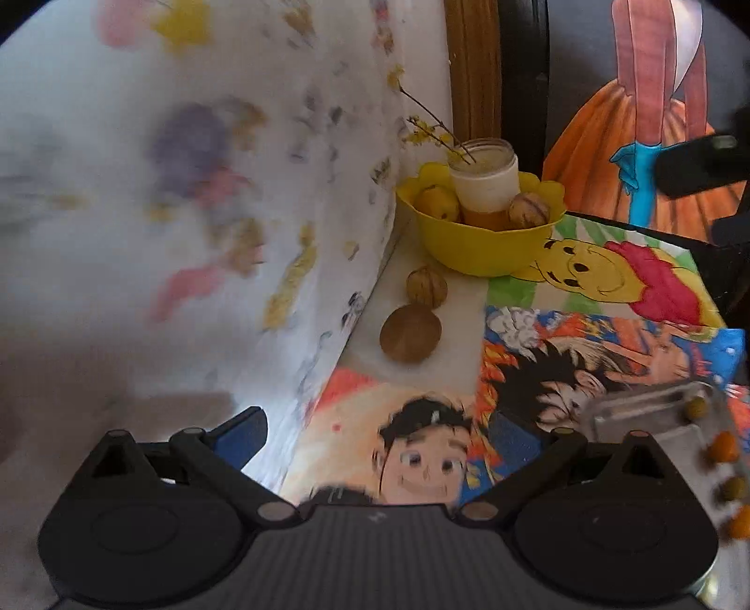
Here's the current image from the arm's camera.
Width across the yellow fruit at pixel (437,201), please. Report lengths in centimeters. 5.2 cm
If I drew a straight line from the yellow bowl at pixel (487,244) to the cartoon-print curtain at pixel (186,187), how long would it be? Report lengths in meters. It's about 0.314 m.
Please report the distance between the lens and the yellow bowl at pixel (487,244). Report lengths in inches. Its depth is about 14.0 in.
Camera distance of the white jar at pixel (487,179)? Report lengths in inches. The depth is 13.3 in.
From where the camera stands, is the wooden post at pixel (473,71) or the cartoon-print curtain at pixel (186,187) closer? The cartoon-print curtain, it seems.
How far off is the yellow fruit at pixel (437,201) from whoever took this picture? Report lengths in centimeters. Looks like 38.9 cm.
